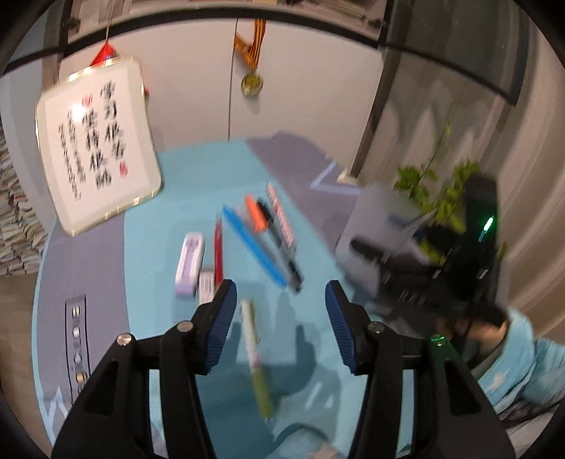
> distance from camera to the spot at pixel (427,161)? (Unit: meters) Round it. Format: JSON
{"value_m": 0.62}
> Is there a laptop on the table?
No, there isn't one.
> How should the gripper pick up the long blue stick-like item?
Grip it gently across its middle.
> how much further back is the spot at pixel (227,139) compared to the red pen near (218,251)
(Unit: meters) Round it. Format: JSON
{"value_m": 0.37}
> is the green pen near (256,357) more distant from the lens than the spot at pixel (138,209)
Format: JSON
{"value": false}
> Find the real distance, not the image one, between the green pen near (256,357) and the spot at pixel (203,152). (Unit: meters) Round it. Format: JSON
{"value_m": 0.38}
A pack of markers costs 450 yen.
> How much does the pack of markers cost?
450 yen
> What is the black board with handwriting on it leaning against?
The board with handwriting is white, not black, and it's by the back wall.
